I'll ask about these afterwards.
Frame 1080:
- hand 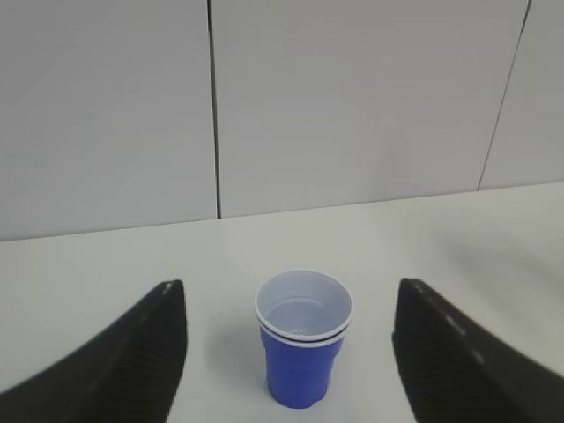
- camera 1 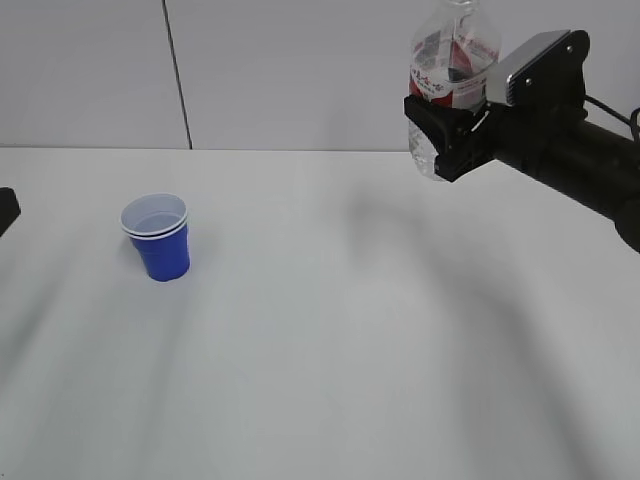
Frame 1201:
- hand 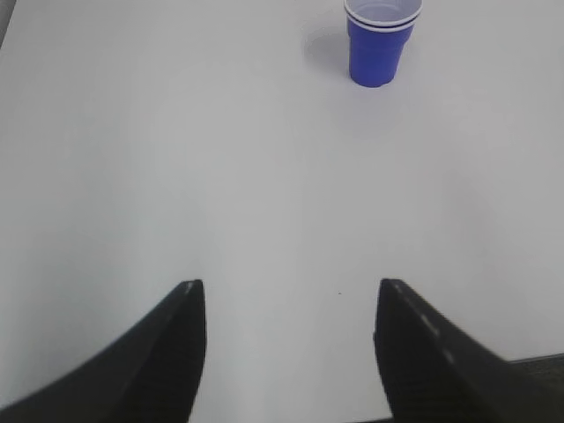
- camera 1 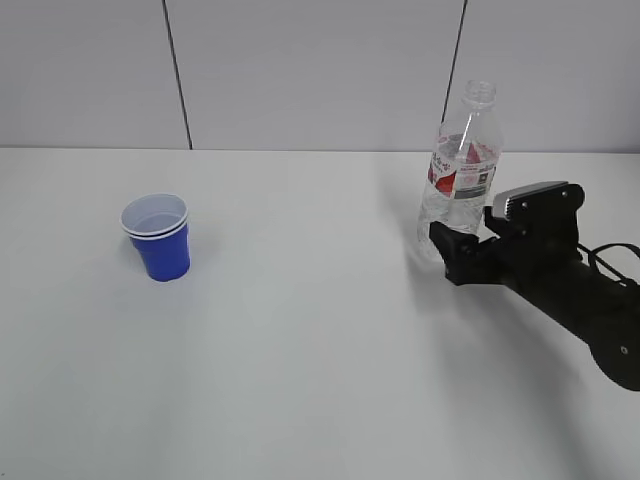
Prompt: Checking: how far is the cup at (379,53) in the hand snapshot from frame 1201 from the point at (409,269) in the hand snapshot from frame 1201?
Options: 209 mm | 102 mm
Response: 209 mm

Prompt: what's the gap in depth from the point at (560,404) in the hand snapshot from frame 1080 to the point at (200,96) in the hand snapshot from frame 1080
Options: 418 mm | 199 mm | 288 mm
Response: 418 mm

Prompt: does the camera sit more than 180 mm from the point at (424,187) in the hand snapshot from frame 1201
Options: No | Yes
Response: Yes

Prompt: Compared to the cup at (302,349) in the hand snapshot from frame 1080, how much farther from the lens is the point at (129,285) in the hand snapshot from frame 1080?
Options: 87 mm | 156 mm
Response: 156 mm

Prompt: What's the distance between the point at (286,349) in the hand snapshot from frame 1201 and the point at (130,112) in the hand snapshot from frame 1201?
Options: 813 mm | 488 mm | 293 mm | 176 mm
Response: 293 mm

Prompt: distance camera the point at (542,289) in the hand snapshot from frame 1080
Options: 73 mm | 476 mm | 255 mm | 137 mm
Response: 476 mm

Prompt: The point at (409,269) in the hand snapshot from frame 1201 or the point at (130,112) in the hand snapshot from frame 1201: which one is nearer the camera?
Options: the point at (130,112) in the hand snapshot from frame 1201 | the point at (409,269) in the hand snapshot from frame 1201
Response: the point at (409,269) in the hand snapshot from frame 1201

